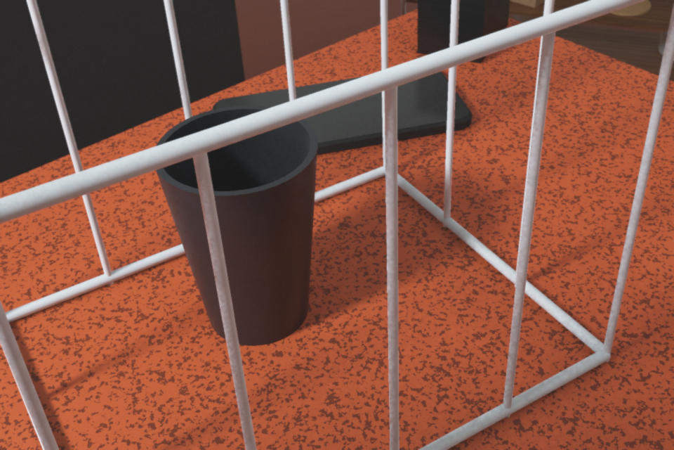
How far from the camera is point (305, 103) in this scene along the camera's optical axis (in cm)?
21.3

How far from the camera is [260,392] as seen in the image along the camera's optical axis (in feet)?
1.21

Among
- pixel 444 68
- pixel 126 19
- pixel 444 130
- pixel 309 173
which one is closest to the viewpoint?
pixel 444 68

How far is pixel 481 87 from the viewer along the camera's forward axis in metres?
0.57

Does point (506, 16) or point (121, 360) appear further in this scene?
point (506, 16)

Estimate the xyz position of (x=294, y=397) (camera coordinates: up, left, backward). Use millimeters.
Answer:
(-74, 18, -365)

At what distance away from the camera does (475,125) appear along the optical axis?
1.740ft

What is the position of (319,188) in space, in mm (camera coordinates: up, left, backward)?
(21, 10, -486)

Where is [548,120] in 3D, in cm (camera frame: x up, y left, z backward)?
(6.5, -13.1, -53.1)

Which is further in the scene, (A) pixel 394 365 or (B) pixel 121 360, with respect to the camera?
(B) pixel 121 360

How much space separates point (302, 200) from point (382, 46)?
130 mm

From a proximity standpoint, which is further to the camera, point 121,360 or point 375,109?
point 375,109

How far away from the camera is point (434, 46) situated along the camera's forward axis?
601 millimetres

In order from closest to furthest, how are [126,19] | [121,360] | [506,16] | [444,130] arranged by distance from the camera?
[121,360]
[444,130]
[506,16]
[126,19]

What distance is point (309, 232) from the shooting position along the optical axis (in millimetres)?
369

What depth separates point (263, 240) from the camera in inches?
13.60

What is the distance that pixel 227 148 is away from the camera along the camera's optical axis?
38.5 centimetres

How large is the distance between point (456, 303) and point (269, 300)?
0.305ft

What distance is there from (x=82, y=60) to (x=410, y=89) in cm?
46.8

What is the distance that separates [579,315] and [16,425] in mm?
253

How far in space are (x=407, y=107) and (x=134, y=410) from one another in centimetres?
26.4

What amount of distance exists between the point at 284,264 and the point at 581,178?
8.02 inches

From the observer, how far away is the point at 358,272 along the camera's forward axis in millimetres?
427
